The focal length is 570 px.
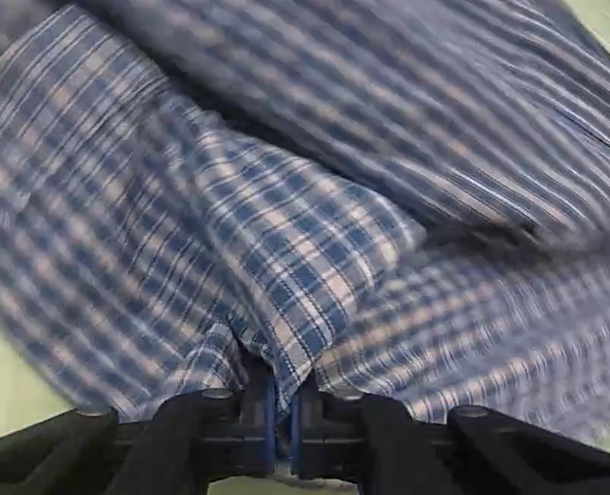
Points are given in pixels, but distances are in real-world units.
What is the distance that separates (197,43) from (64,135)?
0.161ft

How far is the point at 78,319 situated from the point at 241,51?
0.312ft

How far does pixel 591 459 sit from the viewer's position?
0.08 metres

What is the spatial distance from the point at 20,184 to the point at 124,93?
42mm

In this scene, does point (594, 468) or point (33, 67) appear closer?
point (594, 468)

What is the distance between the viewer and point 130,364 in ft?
0.51

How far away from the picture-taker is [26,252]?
0.15 metres

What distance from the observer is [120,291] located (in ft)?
0.52

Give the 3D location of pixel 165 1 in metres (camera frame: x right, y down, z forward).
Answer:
(-0.043, -0.077, 0.161)

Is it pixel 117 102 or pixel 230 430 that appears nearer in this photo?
pixel 230 430

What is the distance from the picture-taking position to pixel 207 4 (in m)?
0.16

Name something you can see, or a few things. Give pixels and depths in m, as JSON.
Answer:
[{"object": "checked shirt", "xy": [255, 46], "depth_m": 0.166}]

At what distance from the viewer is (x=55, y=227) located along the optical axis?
15.5 centimetres

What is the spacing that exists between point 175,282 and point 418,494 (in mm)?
104

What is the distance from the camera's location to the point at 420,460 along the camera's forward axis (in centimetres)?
7.9

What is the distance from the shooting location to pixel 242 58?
0.17m

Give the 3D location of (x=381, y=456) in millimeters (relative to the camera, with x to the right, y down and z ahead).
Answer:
(12, 32, 81)

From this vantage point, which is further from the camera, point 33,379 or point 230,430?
point 33,379
